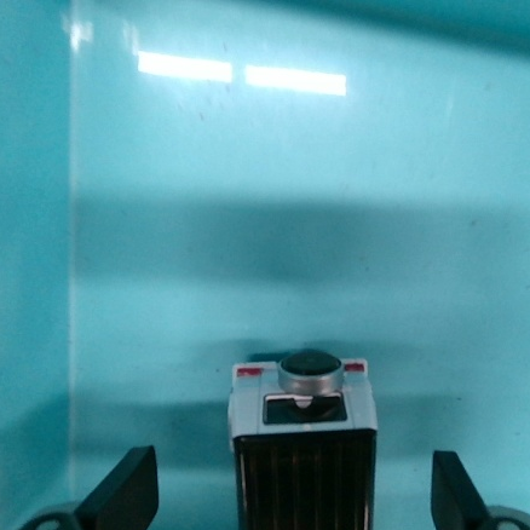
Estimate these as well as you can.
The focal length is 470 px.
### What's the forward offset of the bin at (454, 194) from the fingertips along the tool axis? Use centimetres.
2.1 centimetres

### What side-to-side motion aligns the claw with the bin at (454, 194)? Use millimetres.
Right by 57 millimetres

